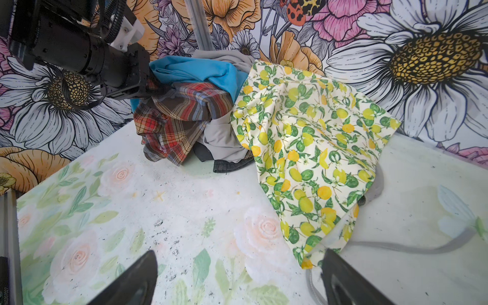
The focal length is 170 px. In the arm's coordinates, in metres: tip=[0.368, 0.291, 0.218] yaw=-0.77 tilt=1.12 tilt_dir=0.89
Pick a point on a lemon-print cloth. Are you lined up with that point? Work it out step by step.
Lemon-print cloth: pixel (316, 131)
Going straight down, the gripper lands at: (261, 284)
Gap right in the picture ≈ 0.121 m
Gap up in the picture ≈ 0.209 m
Picture right, in the arm's axes = (cos(yaw), sin(yaw)) = (cos(-0.77), sin(-0.77)) = (0.718, -0.696)
Picture up, in the arm's axes = (-sin(yaw), cos(yaw)) = (0.696, 0.718)
Move = gap right × picture right + gap up × picture up = 0.121 × (0.718, -0.696) + 0.209 × (0.696, 0.718) = (0.232, 0.066) m
Goal = tip + move = (0.368, 0.291) + (0.232, 0.066) = (0.600, 0.357) m
Length of the move = √(0.232² + 0.066²) = 0.241 m
Lined up (within 0.02 m)? 0.241 ≥ 0.02, so no
